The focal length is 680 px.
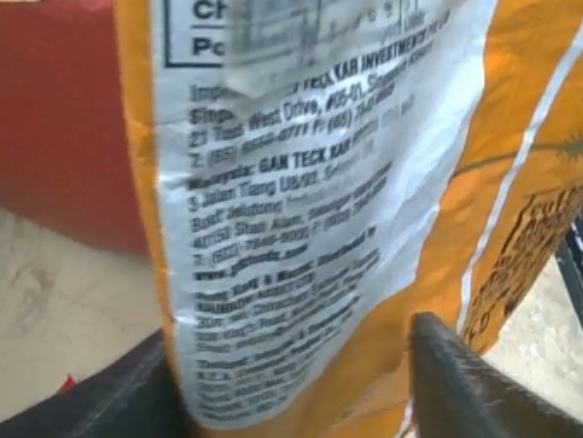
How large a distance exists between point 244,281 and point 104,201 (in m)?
0.246

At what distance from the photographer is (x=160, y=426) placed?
0.387 ft

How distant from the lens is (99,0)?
0.744 ft

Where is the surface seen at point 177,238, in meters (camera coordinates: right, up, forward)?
(-0.015, -0.002, 0.090)

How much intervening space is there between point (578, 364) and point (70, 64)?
0.359m

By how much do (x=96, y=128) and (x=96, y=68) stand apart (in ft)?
0.114

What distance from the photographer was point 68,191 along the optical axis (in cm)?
33.0

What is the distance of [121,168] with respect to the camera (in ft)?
0.991

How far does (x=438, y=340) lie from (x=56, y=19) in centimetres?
17.1

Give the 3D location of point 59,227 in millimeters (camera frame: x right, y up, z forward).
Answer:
(-138, -5, 412)

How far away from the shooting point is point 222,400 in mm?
122

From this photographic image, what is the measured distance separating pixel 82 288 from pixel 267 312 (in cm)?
35.4

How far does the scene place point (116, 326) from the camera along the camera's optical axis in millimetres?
424

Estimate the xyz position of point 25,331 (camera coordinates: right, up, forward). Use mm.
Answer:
(-160, -68, 417)

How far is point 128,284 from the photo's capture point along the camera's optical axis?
0.440 m

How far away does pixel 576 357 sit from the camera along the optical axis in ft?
1.419

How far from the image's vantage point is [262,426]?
0.135 metres

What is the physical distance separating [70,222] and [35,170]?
0.072 m
